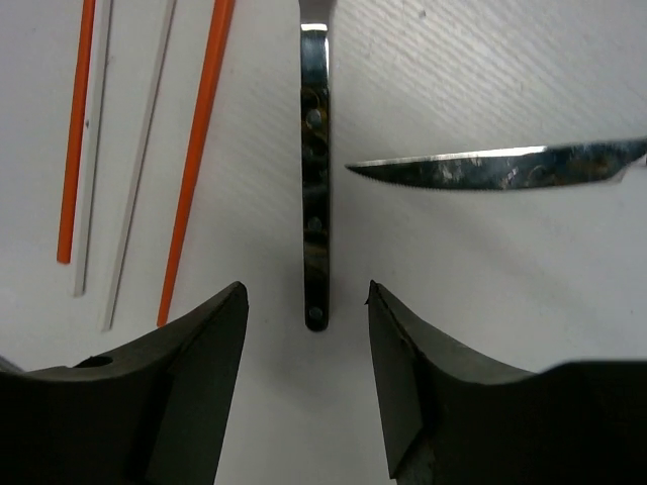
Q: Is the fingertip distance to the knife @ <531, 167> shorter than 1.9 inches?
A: no
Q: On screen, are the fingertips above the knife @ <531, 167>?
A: no
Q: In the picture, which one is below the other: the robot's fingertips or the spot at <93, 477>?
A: the spot at <93, 477>
